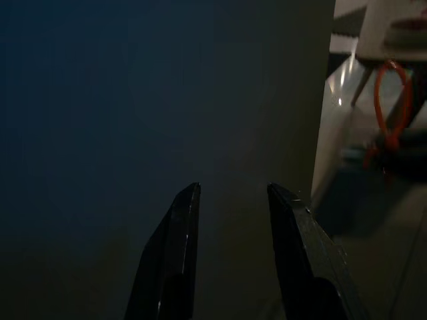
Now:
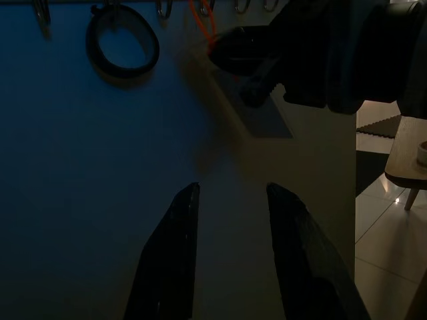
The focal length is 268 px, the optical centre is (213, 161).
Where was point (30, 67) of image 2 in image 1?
out of view
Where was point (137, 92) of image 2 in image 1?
out of view
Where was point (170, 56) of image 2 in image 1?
out of view
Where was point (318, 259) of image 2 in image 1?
on the gripper
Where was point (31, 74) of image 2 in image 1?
out of view
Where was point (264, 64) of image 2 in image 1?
out of view
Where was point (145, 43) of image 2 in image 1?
out of view
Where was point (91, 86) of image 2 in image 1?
out of view
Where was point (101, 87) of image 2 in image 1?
out of view
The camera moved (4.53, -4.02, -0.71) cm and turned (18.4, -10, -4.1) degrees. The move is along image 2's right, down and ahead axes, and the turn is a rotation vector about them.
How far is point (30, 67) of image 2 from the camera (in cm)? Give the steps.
Match in image 1: out of view, so can't triangulate
Depth: about 14.9 cm
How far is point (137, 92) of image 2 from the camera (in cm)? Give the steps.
Match in image 1: out of view, so can't triangulate
Depth: about 19.6 cm
